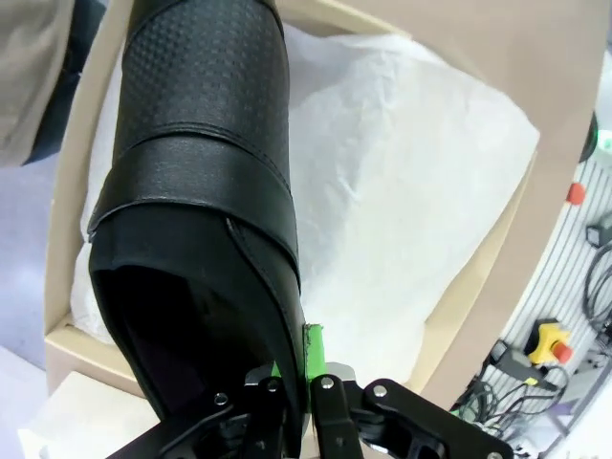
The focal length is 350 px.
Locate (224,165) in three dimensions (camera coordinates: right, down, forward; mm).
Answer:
(-22, -20, 90)

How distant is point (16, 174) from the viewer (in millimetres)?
1169

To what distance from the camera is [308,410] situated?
0.340 ft

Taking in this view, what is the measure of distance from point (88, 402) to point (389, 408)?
0.452m

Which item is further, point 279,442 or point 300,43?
point 300,43

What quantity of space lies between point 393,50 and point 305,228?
13.6 cm

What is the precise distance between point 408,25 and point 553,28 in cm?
22.5

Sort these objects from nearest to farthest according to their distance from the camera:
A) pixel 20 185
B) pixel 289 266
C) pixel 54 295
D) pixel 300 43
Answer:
pixel 289 266 → pixel 300 43 → pixel 54 295 → pixel 20 185

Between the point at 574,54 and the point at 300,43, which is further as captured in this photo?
the point at 574,54

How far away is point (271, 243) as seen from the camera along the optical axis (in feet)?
0.313

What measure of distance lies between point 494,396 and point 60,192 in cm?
80.9

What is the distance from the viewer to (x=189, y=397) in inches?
4.53

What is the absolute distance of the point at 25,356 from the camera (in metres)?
1.449

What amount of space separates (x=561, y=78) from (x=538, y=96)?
0.187 feet

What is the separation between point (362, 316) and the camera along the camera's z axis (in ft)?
0.990

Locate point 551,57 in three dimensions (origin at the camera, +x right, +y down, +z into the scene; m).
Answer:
(0.317, -0.234, 0.320)

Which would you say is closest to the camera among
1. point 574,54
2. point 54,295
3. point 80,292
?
point 54,295

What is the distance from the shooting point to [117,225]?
8.0 centimetres

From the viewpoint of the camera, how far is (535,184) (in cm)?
36.8

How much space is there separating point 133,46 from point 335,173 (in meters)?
0.151

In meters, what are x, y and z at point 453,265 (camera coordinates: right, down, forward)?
(0.151, 0.026, 0.331)

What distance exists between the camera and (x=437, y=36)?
308 mm

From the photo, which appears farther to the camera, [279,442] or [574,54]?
[574,54]
